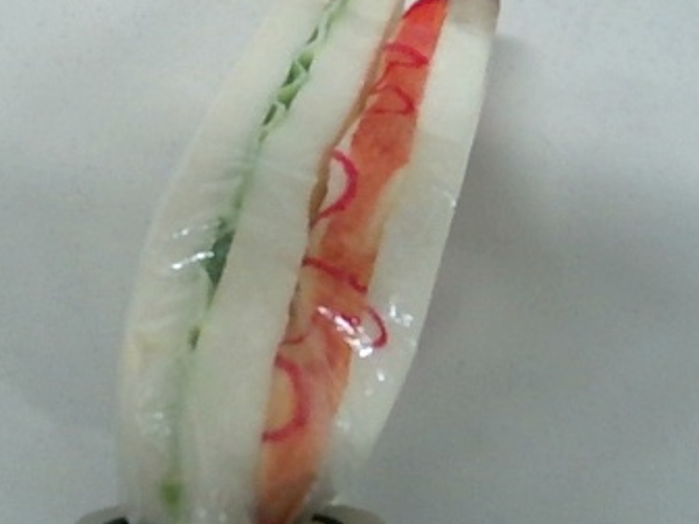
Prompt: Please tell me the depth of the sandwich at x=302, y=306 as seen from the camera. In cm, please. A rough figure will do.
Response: 14 centimetres

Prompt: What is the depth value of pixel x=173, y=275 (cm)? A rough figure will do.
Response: 14 centimetres

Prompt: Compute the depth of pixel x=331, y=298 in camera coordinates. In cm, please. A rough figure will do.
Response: 14 centimetres

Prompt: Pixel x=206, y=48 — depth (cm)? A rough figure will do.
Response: 22 centimetres

